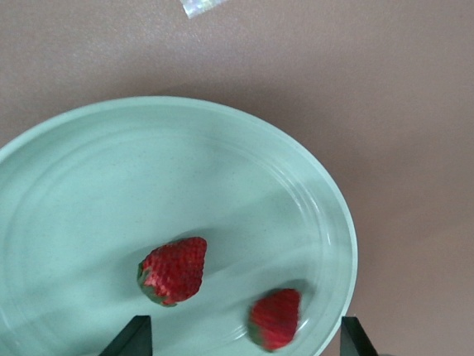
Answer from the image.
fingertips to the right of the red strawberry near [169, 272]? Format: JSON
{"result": true}
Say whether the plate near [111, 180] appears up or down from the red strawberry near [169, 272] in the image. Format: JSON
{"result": "up"}
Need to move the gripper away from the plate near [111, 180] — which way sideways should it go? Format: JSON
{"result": "right"}
